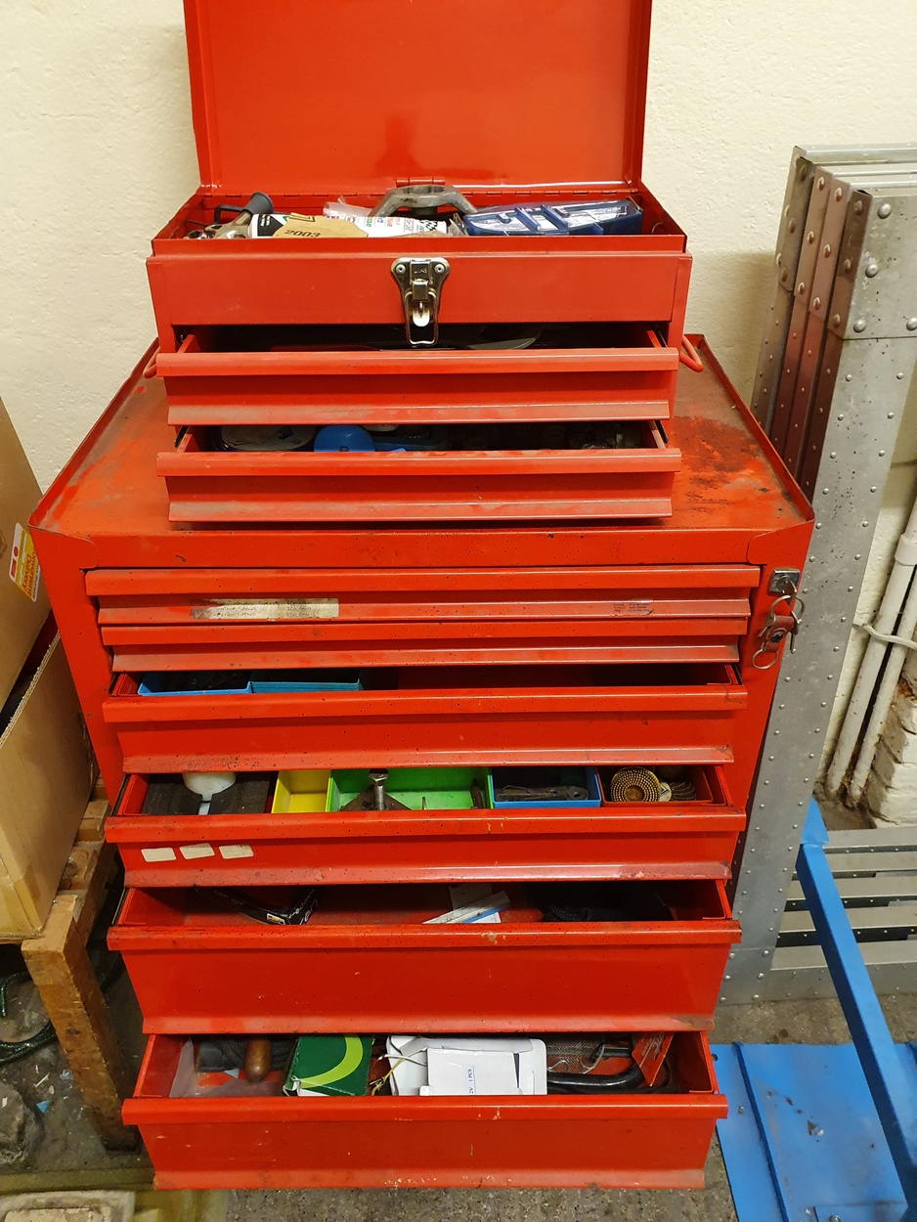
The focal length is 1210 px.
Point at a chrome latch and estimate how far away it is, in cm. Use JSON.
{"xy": [420, 297], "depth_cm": 101.3}
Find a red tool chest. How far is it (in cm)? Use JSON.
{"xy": [505, 719], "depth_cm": 117.7}
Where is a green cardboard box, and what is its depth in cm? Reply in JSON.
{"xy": [329, 1065], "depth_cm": 134.9}
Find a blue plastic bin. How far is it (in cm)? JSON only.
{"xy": [307, 680], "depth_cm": 124.0}
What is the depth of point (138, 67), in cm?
133.2
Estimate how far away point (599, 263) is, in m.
1.008
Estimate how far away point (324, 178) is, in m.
1.280
